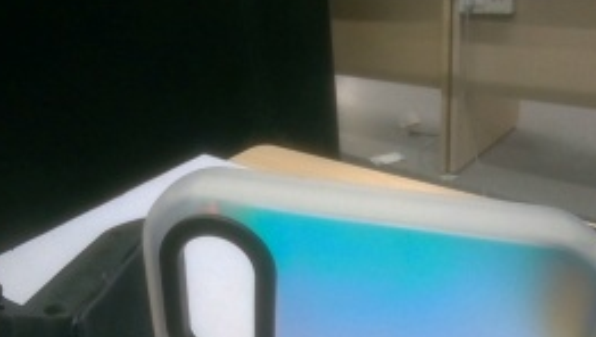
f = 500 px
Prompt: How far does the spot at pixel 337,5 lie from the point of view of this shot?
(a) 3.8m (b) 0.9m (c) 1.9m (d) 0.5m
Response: c

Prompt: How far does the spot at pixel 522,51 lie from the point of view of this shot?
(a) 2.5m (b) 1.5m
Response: b

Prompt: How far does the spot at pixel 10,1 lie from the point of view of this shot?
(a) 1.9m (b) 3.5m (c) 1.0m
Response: c

